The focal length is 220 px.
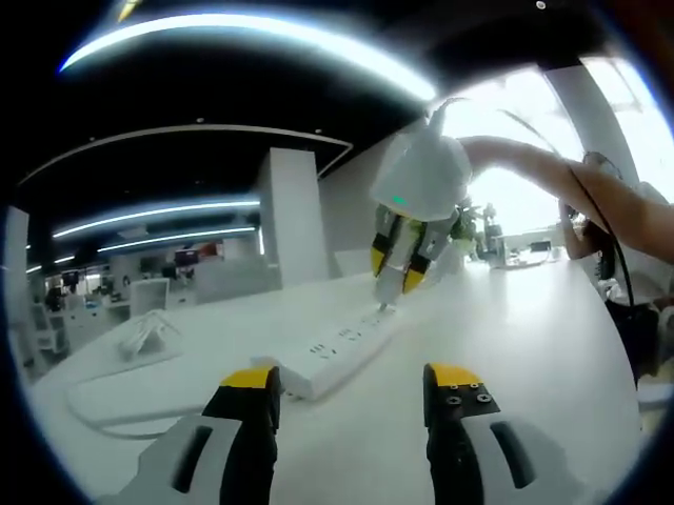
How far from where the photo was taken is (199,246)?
3.691 metres

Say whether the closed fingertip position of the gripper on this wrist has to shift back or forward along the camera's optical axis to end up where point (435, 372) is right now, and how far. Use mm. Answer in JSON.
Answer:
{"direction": "back", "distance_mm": 31}

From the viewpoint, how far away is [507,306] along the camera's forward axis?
289 mm

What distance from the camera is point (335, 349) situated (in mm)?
198

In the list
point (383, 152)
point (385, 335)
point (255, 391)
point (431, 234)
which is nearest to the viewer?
point (255, 391)

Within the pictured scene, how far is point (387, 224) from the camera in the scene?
252mm

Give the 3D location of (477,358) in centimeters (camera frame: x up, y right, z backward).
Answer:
(-9.0, 12.3, -17.3)

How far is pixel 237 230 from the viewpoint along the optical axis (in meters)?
4.065

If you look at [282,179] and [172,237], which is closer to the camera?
[282,179]

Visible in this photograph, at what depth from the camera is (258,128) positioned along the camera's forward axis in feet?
6.804

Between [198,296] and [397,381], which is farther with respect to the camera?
[198,296]

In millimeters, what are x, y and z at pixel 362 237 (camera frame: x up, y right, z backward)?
(350, 194, -2944)

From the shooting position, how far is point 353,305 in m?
0.510

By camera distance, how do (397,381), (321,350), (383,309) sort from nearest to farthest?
(397,381)
(321,350)
(383,309)

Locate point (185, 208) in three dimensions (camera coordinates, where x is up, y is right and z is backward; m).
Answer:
(0.998, -2.951, -3.182)

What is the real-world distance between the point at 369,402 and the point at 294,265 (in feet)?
8.126

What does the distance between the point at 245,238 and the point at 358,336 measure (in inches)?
179.36

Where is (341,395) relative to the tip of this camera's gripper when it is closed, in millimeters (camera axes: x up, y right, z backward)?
(-58, -3, -37)

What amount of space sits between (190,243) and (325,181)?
291.6 cm

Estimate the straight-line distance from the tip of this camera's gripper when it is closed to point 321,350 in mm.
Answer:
78

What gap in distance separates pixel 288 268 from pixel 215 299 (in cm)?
149.3

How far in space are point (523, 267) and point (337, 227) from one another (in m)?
2.880

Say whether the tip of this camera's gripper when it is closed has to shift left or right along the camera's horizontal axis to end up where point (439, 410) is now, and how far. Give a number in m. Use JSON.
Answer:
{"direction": "right", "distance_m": 0.037}

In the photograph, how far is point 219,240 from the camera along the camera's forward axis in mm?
3921

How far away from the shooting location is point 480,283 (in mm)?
507

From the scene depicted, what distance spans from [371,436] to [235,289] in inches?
44.72

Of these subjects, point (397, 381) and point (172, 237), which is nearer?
point (397, 381)
